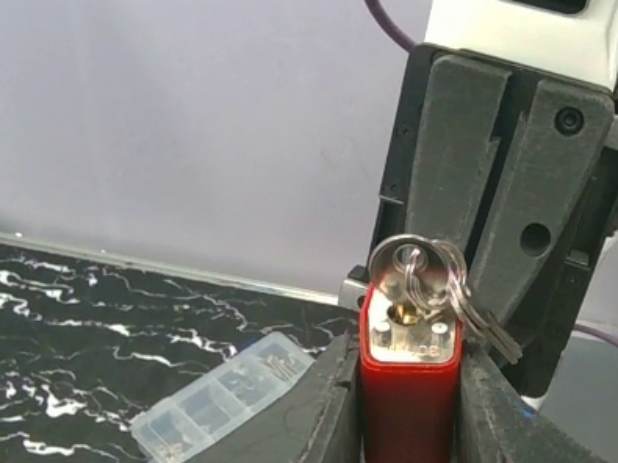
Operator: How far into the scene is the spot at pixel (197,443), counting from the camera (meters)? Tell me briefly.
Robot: It's 0.711 m away.
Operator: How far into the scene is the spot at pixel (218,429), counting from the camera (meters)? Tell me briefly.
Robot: It's 0.724 m away.
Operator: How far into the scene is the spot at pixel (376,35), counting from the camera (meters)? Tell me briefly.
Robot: It's 0.747 m away.
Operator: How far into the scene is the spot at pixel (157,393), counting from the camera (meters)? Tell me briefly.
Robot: It's 0.797 m away.
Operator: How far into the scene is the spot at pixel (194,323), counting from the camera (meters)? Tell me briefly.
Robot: It's 0.888 m away.
